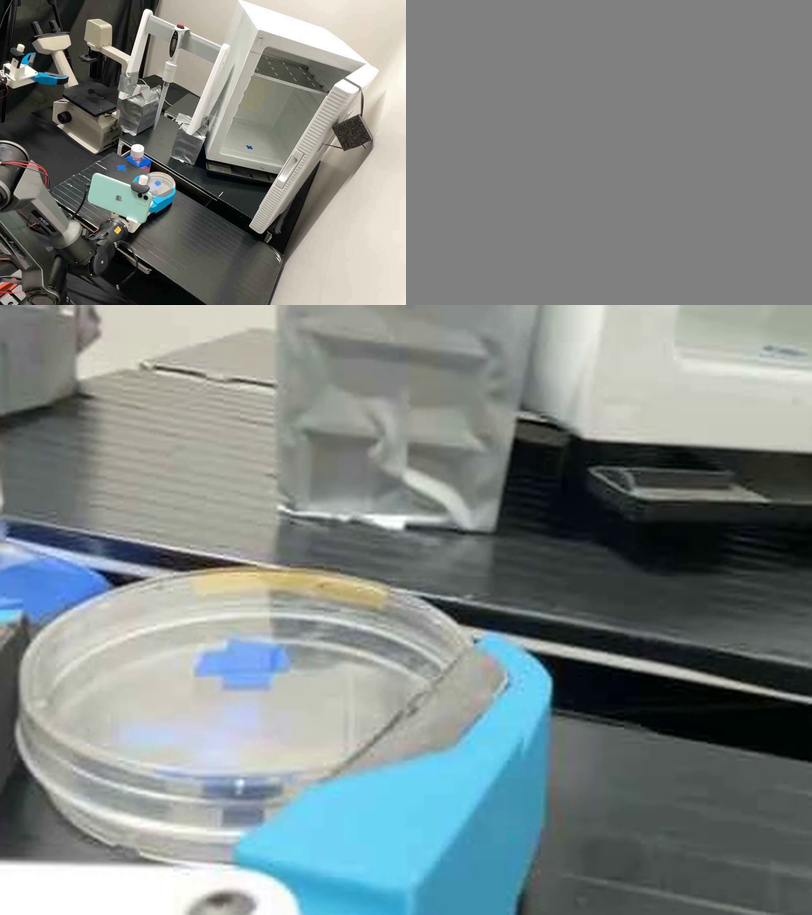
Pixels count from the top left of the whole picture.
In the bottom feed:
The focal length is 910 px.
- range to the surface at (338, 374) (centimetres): 30.1
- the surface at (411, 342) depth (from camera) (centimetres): 29.7
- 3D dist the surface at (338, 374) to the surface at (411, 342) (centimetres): 2.6
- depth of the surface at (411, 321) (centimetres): 29.5
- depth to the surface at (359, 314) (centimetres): 29.5
